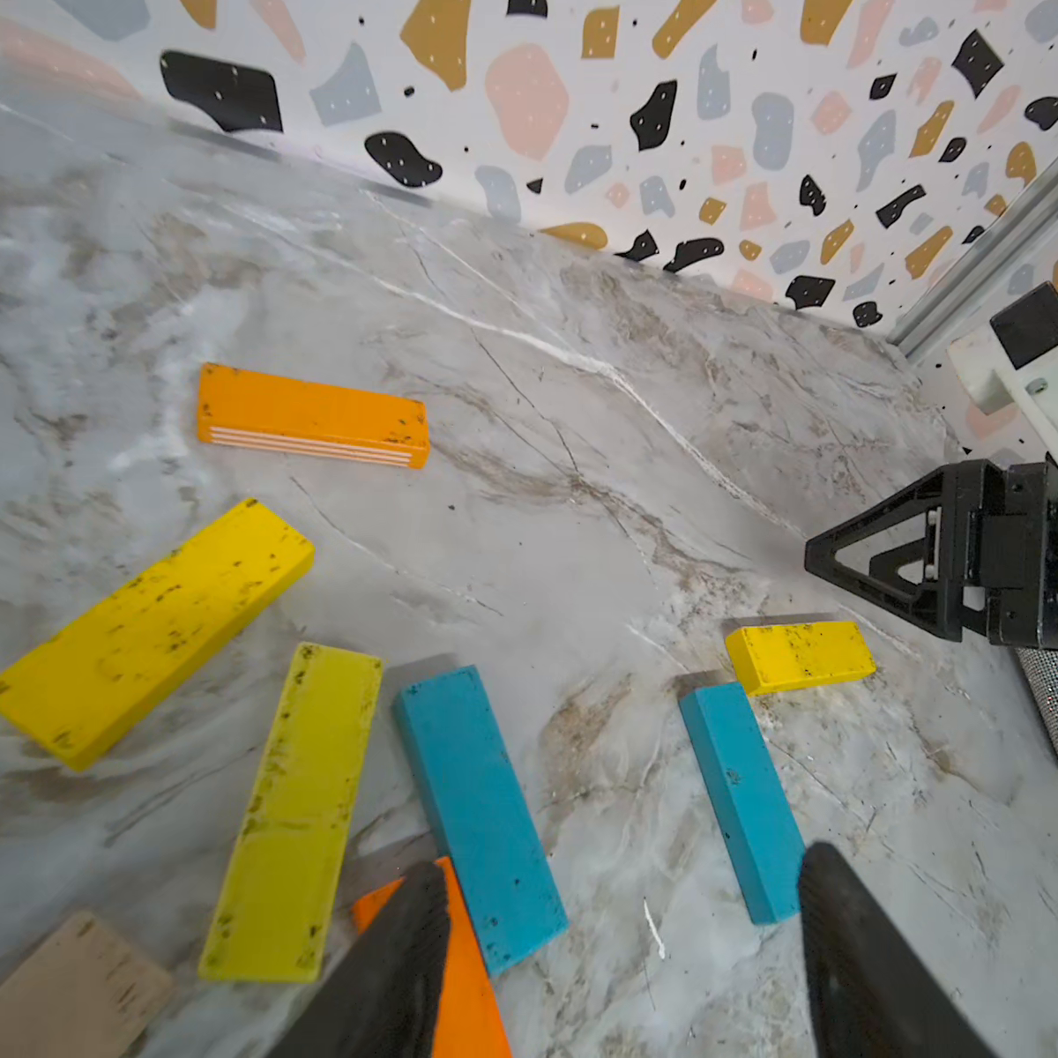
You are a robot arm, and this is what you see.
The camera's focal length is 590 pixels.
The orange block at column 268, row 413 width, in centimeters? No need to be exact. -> 3
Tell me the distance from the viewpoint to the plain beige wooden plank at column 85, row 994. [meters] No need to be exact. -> 0.14
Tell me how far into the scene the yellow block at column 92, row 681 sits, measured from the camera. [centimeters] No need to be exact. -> 17
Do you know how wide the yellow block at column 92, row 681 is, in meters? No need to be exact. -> 0.03
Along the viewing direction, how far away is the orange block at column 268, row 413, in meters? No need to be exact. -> 0.24
